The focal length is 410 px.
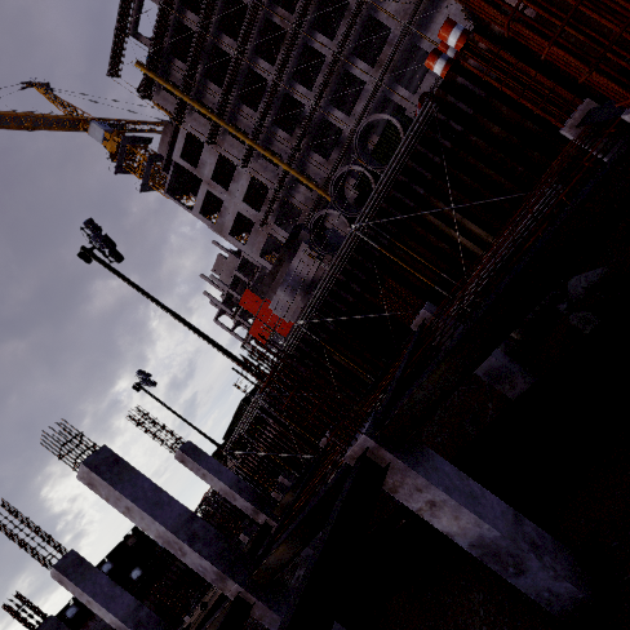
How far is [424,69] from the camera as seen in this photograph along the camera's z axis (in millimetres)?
41465

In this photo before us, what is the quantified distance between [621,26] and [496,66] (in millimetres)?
9196

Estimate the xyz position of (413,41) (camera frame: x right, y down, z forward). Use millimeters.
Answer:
(7625, -20822, 32192)

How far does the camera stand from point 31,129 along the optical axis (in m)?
54.7

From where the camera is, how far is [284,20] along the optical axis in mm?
33703

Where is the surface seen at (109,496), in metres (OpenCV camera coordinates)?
(-4.25, 3.77, 8.64)

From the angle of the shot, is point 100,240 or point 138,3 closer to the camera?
point 100,240

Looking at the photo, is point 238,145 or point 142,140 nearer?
point 238,145

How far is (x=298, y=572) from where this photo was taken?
20197 mm

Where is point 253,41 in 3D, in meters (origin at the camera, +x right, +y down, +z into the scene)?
(-5.17, -23.43, 36.97)

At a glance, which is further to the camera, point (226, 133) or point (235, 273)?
point (235, 273)

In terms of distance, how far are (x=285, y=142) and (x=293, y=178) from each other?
3.17 meters

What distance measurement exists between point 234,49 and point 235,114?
5.01m

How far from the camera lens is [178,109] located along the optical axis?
40624mm

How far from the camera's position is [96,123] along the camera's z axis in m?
60.9

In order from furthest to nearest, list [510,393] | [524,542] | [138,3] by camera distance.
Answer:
1. [138,3]
2. [510,393]
3. [524,542]

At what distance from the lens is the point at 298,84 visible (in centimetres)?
3667

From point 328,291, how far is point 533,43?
39.2 ft

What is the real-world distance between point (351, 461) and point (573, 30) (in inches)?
207

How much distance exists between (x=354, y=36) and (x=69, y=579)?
38.1 metres

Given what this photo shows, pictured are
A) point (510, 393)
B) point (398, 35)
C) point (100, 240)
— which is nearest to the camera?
point (510, 393)

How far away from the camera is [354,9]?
31.6m

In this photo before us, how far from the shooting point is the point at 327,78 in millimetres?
34608
